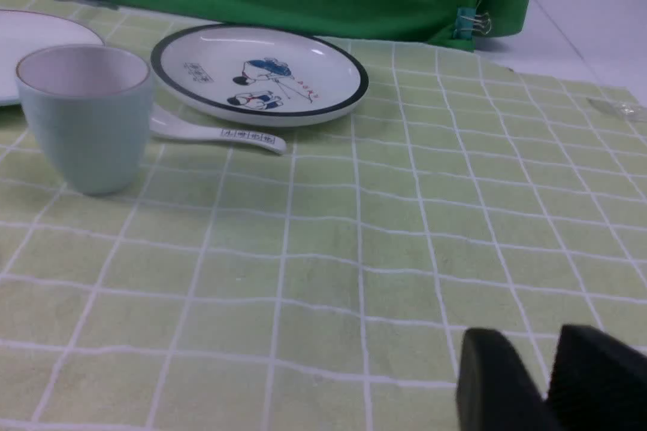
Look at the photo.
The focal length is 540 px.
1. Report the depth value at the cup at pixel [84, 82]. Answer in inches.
That's 13.6 in.
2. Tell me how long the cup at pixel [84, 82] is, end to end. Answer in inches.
My estimate is 3.6 in.
